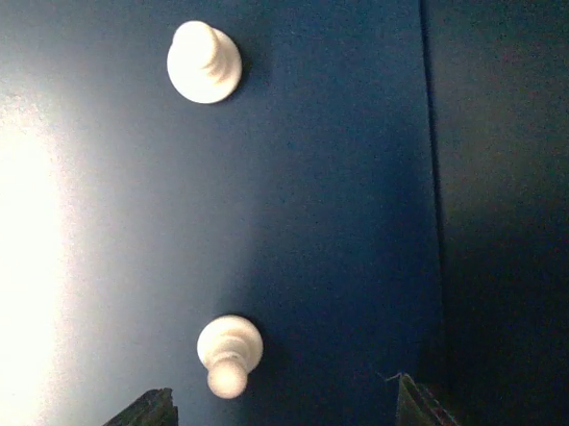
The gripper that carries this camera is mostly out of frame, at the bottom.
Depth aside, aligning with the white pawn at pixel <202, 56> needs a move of 18 mm left and 69 mm up.
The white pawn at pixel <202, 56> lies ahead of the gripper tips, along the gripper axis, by 18 mm.
